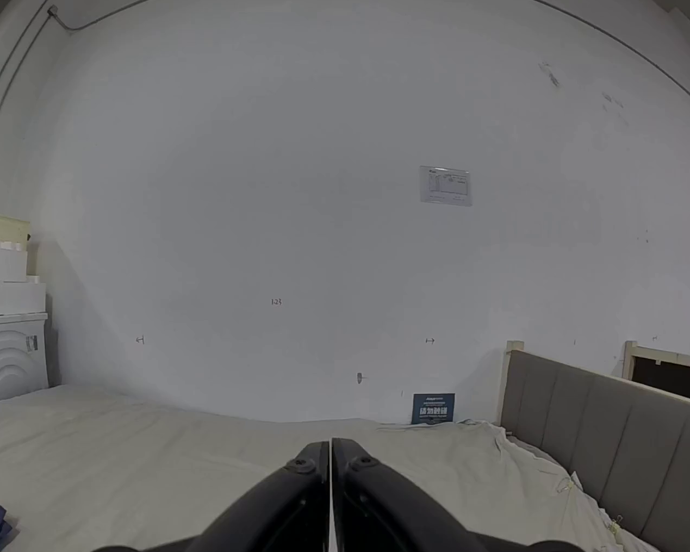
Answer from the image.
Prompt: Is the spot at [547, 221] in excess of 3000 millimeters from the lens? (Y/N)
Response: N.

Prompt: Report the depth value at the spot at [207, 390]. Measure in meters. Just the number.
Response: 1.135

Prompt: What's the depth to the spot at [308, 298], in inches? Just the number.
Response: 46.3

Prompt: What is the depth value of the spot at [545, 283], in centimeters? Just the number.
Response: 118.7

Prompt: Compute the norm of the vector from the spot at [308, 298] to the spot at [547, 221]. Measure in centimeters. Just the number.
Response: 112.0

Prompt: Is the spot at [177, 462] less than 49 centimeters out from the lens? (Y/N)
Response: N.

